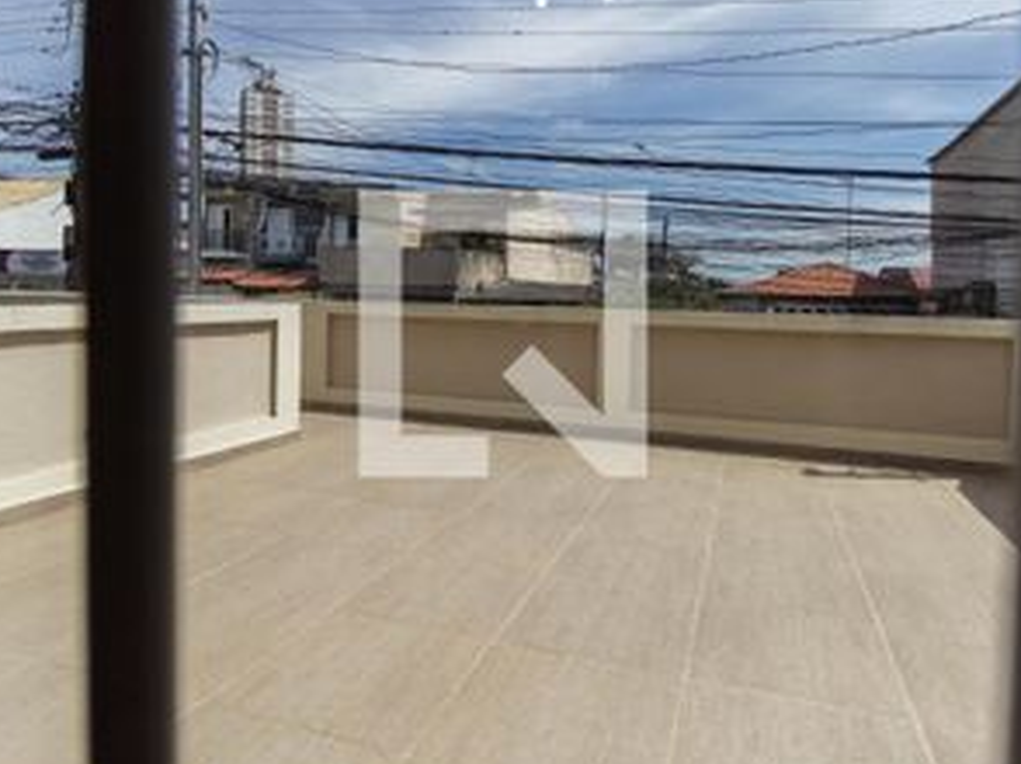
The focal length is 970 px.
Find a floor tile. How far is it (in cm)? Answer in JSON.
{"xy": [560, 727], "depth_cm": 275.1}
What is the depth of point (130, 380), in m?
1.456
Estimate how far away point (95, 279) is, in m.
1.450
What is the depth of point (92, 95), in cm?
145.0
